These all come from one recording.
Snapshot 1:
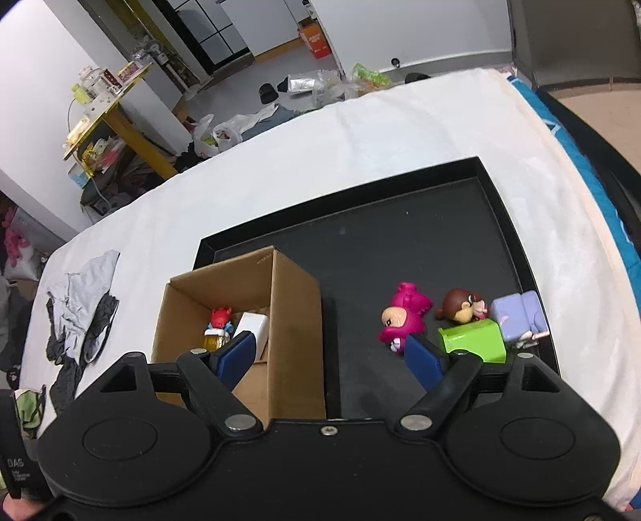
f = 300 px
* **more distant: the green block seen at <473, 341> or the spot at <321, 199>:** the spot at <321, 199>
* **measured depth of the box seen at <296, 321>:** 0.255 metres
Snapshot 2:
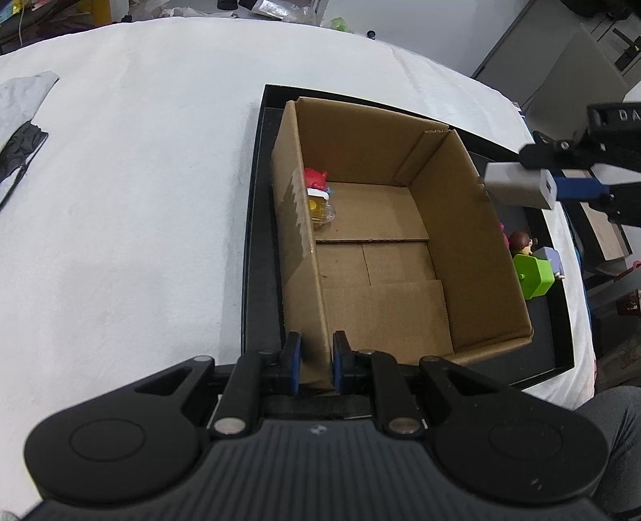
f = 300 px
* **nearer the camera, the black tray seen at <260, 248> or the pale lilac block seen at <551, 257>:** the black tray
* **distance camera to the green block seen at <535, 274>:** 0.283 metres
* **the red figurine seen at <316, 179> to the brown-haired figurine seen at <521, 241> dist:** 0.274 metres
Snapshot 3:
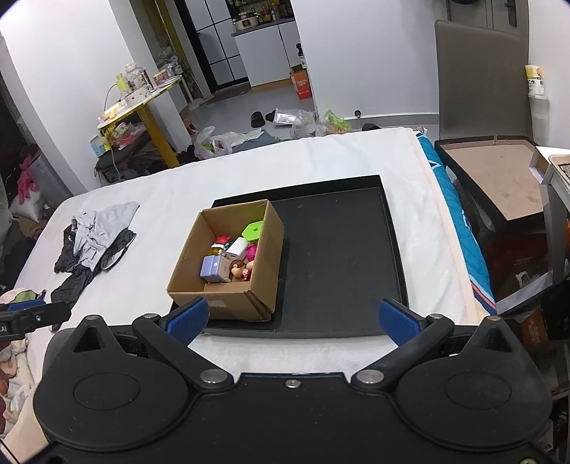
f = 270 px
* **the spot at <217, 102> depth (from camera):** 2.858 metres
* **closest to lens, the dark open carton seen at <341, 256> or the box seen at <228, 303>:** the box
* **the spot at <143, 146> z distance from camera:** 1.652 metres
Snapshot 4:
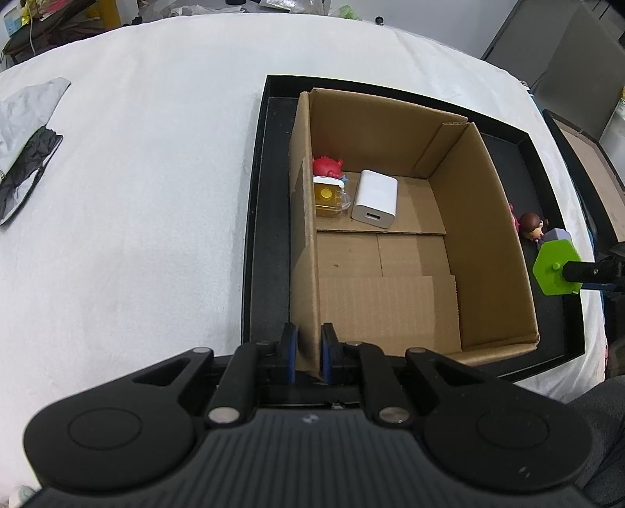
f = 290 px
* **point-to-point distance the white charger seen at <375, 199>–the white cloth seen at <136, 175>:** 0.248 metres
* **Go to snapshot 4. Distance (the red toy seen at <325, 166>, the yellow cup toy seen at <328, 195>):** 0.031 metres
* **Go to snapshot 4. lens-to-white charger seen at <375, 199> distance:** 0.246 metres
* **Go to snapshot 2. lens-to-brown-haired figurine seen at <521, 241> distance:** 0.318 metres
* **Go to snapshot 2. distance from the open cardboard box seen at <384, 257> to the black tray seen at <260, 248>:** 0.113 metres
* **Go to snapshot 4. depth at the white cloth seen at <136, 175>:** 0.265 metres
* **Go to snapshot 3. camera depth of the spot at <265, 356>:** 0.402 metres
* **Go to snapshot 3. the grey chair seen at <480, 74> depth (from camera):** 0.571 metres
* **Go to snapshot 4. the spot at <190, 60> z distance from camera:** 0.339 metres
